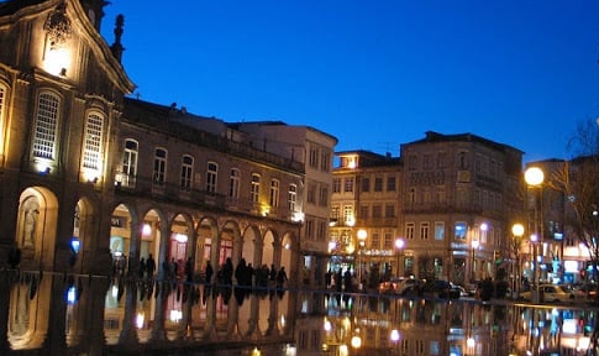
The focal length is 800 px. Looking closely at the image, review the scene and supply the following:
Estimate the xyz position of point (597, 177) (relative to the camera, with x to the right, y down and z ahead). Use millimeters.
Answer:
(20153, -38, 53297)

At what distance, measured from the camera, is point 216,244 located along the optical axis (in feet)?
173

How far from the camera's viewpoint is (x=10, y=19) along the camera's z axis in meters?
38.2

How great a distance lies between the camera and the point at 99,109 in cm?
4350

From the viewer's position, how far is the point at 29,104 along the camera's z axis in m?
39.2

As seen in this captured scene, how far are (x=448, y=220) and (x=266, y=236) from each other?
2296cm

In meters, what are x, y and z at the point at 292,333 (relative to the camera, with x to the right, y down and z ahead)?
(-0.12, 2.49, 12.84)

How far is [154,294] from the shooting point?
23458 mm

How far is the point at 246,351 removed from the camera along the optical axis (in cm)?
961

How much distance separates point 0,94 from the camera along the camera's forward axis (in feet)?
124

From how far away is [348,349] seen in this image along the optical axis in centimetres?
1052

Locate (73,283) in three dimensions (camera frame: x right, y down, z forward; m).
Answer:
(-7.90, 3.69, 28.20)

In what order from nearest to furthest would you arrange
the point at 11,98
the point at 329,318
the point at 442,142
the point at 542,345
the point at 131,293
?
1. the point at 542,345
2. the point at 329,318
3. the point at 131,293
4. the point at 11,98
5. the point at 442,142

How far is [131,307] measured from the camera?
16577mm

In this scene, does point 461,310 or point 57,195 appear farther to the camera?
point 57,195

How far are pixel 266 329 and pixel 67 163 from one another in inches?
1188

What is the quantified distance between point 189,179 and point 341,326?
37.8m

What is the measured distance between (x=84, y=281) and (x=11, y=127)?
33.6 feet

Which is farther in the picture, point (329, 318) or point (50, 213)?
point (50, 213)

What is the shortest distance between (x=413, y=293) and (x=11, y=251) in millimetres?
22267

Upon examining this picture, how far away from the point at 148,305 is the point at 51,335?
7766 millimetres

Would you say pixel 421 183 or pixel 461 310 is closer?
pixel 461 310

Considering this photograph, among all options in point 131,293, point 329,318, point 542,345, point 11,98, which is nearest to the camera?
point 542,345
